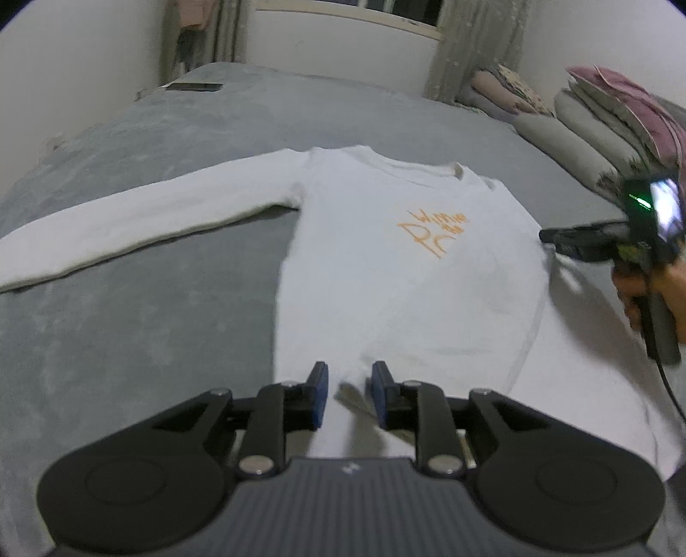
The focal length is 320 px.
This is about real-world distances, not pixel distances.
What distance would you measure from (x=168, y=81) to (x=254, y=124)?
2016mm

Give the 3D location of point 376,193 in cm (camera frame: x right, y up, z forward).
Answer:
(2.6, 11.1, 33.5)

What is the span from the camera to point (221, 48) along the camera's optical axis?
158.6cm

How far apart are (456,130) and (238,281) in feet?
2.738

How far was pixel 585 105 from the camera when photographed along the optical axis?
0.923 meters

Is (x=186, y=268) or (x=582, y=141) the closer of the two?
(x=186, y=268)

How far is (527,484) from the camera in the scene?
0.048 m

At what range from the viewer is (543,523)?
3.8 centimetres

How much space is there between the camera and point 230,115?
0.498 m

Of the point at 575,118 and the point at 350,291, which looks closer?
the point at 350,291

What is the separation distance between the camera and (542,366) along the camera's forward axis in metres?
0.206

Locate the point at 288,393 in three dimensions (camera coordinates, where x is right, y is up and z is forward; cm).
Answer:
(-2.1, -3.3, 10.2)

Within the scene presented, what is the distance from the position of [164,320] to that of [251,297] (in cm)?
6.0

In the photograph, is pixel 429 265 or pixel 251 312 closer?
pixel 251 312

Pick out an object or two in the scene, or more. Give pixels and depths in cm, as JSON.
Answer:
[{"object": "white sweatshirt", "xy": [386, 265], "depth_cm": 24.7}, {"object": "orange lettering", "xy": [433, 231], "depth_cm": 30.4}, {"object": "grey bedspread", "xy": [129, 343], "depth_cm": 15.3}]

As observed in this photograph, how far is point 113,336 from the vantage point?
15.2 cm

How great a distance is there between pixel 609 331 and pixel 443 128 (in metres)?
0.714

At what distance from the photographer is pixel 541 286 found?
27.7 cm
